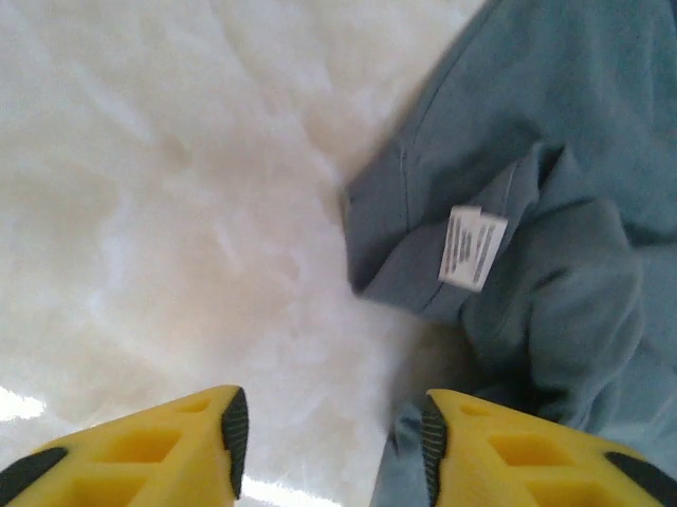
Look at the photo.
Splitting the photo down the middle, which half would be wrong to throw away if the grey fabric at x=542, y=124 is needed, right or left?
right

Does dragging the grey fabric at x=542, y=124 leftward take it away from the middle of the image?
no

